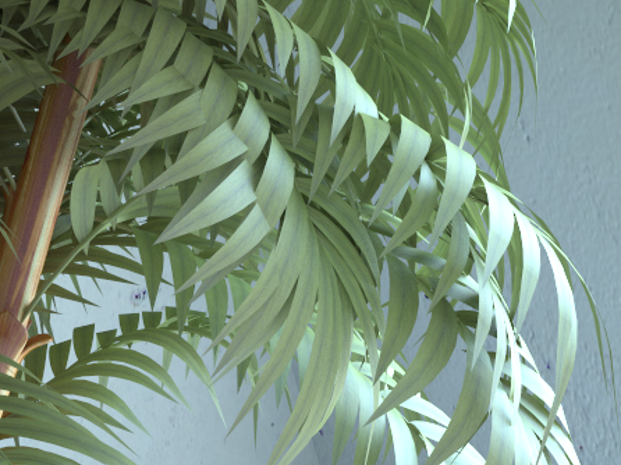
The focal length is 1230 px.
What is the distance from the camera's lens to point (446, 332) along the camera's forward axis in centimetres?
56

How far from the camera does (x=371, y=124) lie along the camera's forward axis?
55 cm

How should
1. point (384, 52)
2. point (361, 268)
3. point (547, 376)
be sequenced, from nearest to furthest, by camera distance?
point (361, 268), point (384, 52), point (547, 376)

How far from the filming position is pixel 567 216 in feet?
5.90

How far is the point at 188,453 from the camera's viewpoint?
229 centimetres

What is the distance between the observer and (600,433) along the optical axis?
195 centimetres

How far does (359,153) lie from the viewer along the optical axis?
1.85 ft

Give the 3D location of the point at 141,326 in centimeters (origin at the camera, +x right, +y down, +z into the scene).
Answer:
(-30, 17, 218)

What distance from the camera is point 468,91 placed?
0.76m

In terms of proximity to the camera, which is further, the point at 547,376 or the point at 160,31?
the point at 547,376

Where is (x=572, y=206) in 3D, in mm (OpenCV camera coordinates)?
(376, -37, 1783)

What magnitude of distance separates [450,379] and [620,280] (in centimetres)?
45

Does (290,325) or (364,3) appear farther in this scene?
(364,3)

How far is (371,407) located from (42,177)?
0.23 meters

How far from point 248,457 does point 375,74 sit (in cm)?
170

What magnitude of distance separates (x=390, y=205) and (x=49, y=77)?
141cm

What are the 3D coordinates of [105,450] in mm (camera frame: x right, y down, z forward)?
(-97, 103, 581)

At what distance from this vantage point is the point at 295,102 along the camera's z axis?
0.58 m

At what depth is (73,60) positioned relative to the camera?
0.70 metres

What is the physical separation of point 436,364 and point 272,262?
0.09 m

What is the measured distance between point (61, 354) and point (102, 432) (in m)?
1.37

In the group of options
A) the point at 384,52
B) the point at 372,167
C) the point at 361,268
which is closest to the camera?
the point at 361,268

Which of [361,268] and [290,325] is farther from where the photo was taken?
[361,268]
